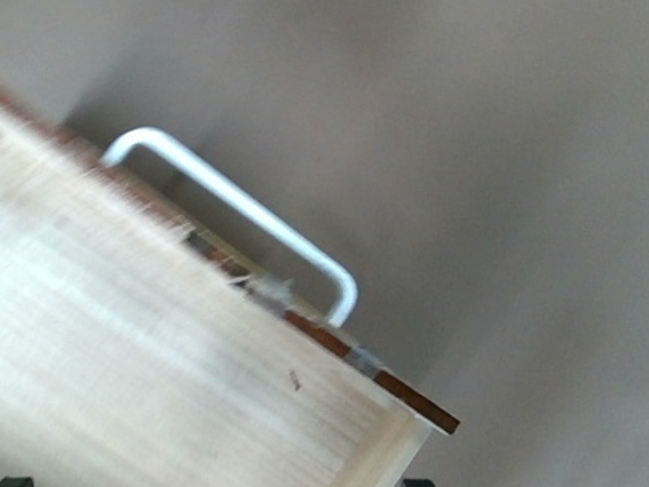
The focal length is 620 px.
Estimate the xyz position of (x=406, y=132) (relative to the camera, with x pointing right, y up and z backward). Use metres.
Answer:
(0.065, 0.090, -0.514)

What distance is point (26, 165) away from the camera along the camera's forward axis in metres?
0.35

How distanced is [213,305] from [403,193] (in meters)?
0.20

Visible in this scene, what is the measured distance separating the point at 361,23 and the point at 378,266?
0.20 meters

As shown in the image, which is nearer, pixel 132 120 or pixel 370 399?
pixel 370 399

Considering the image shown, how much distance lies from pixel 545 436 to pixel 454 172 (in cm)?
24.7

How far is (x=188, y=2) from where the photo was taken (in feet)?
1.54

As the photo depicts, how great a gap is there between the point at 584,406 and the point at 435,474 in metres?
0.15

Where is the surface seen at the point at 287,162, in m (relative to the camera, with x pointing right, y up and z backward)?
(-0.030, 0.064, -0.496)

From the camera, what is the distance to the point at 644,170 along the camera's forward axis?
55.9cm

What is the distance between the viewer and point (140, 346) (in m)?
0.38

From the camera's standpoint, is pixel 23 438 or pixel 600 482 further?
pixel 600 482

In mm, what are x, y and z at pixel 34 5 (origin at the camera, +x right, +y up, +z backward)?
(-218, 179, -448)

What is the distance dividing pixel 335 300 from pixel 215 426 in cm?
16.2

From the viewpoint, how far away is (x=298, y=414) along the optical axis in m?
0.40

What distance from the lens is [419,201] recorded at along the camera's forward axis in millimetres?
521

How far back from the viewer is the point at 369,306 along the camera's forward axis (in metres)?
0.52

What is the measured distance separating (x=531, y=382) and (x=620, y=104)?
0.806 ft

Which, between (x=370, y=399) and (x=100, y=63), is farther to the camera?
(x=100, y=63)

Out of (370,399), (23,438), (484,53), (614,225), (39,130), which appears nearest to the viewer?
(39,130)

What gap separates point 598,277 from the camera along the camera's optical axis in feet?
1.83

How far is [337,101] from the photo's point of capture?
50.1 centimetres

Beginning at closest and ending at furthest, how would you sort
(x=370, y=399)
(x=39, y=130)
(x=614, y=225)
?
(x=39, y=130) < (x=370, y=399) < (x=614, y=225)
